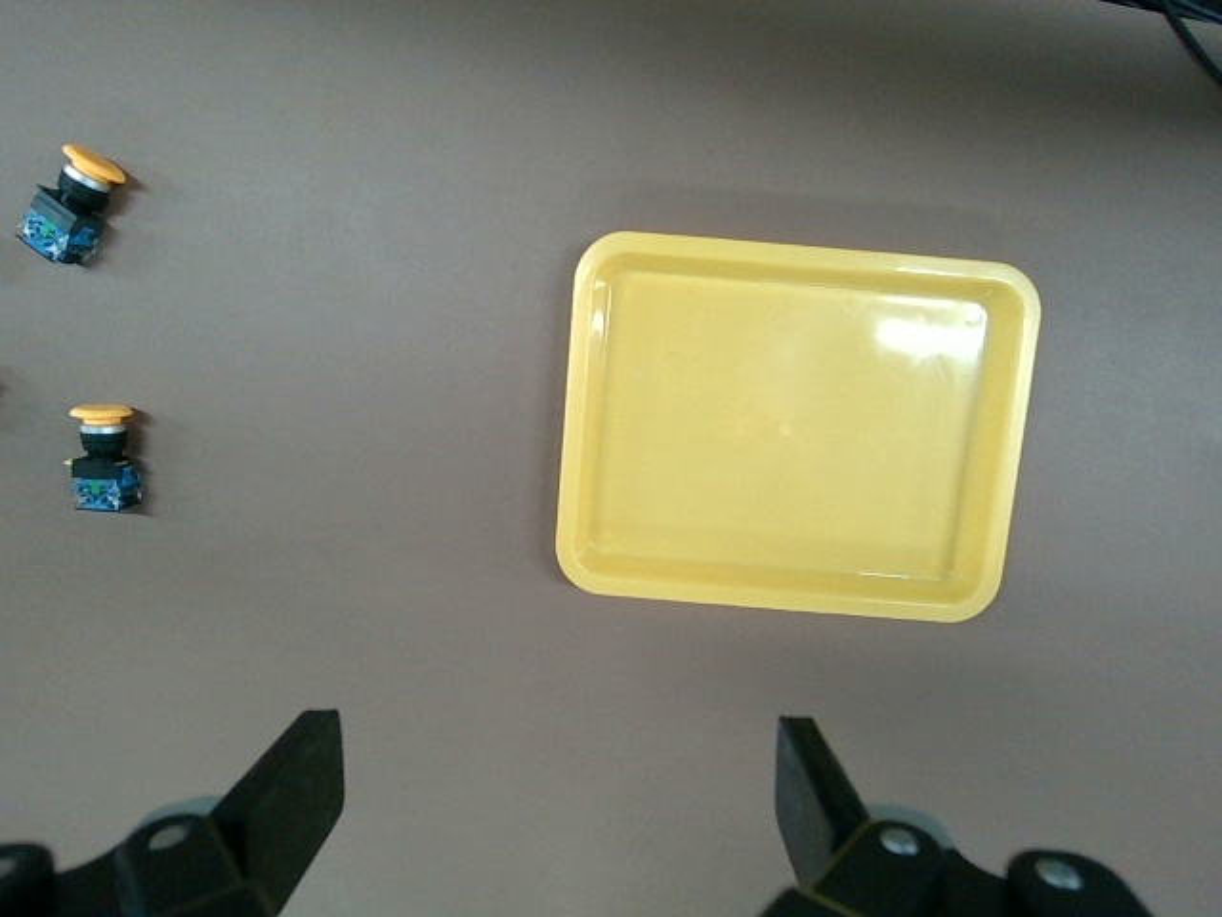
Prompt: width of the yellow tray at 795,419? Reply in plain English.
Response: 34 centimetres wide.

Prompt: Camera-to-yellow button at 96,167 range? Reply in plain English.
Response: The yellow button at 96,167 sits about 52 centimetres away.

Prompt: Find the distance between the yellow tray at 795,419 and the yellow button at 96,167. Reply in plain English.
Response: Around 54 centimetres, point to point.

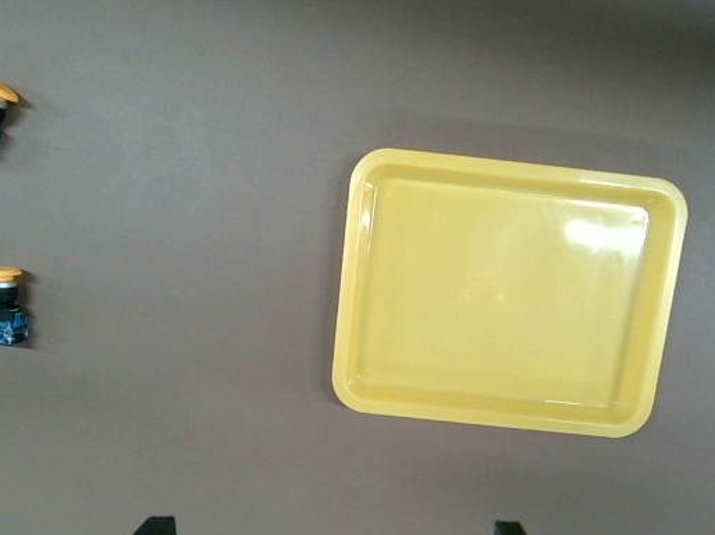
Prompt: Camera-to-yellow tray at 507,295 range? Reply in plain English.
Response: The yellow tray at 507,295 sits about 57 centimetres away.

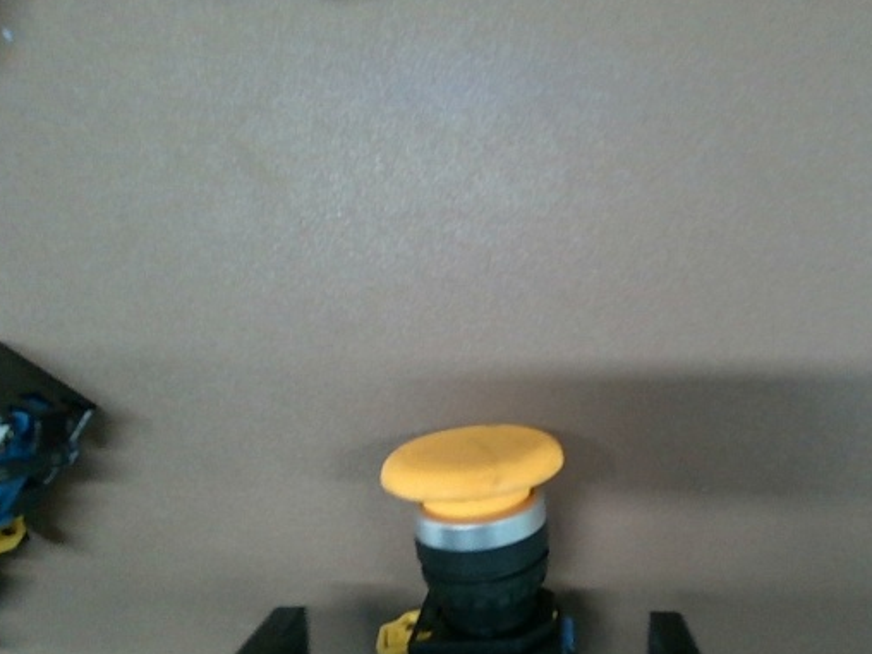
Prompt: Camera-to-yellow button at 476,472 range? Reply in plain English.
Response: The yellow button at 476,472 sits about 13 centimetres away.

